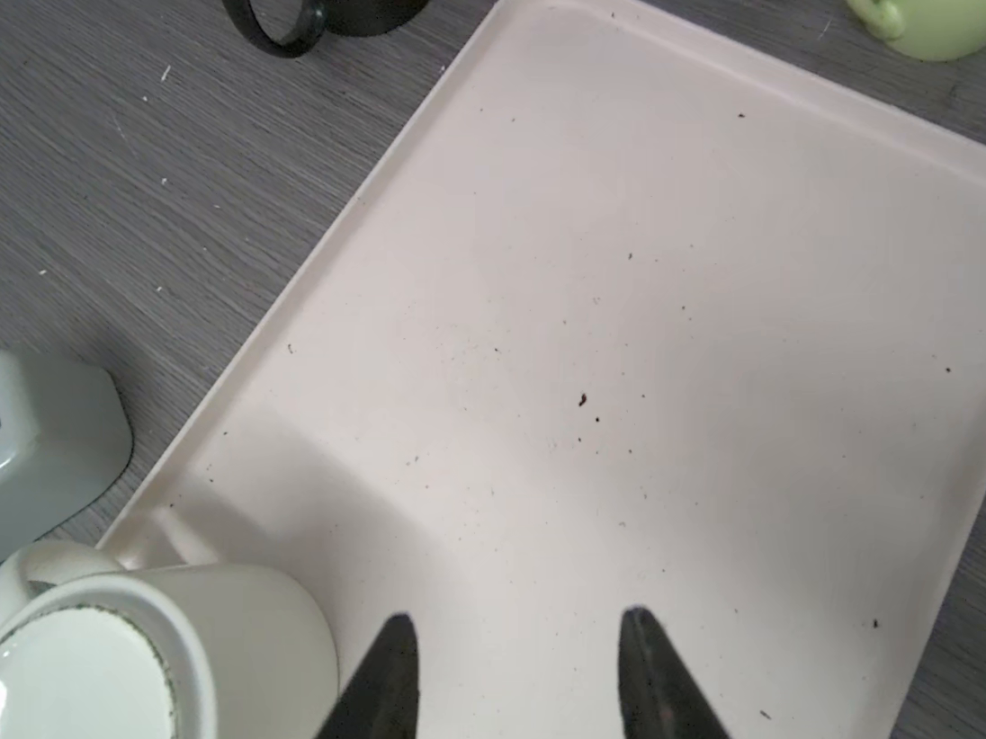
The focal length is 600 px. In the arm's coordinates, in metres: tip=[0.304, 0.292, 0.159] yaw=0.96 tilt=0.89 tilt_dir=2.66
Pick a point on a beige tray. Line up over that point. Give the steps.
Beige tray: at (629, 212)
Where the gripper would land: (593, 600)
Gap right in the image: about 0.022 m
Gap up in the image: about 0.147 m
Image right, in the arm's axes = (cos(yaw), sin(yaw)) = (cos(0.96), sin(0.96)) = (0.574, 0.819)
Image up, in the arm's axes = (-sin(yaw), cos(yaw)) = (-0.819, 0.574)
Move = gap right * image right + gap up * image up = 0.022 * (0.574, 0.819) + 0.147 * (-0.819, 0.574) = (-0.108, 0.102) m
New position = tip + move = (0.304, 0.292) + (-0.108, 0.102) = (0.196, 0.394) m
Length of the move = sqrt((-0.108)^2 + 0.102^2) = 0.149 m
Lined up already (within 0.02 m)? 0.149 >= 0.02, so no
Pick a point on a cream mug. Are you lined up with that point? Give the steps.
Cream mug: at (98, 690)
Where the gripper would land: (593, 600)
Gap right in the image: about -0.123 m
Gap up in the image: about -0.019 m
Image right, in the arm's axes = (cos(yaw), sin(yaw)) = (cos(0.96), sin(0.96)) = (0.574, 0.819)
Image up, in the arm's axes = (-sin(yaw), cos(yaw)) = (-0.819, 0.574)
Move = gap right * image right + gap up * image up = -0.123 * (0.574, 0.819) + (-0.019) * (-0.819, 0.574) = (-0.055, -0.112) m
New position = tip + move = (0.304, 0.292) + (-0.055, -0.112) = (0.249, 0.180) m
Length of the move = sqrt((-0.055)^2 + (-0.112)^2) = 0.125 m
Lined up (within 0.02 m)? 0.125 >= 0.02, so no
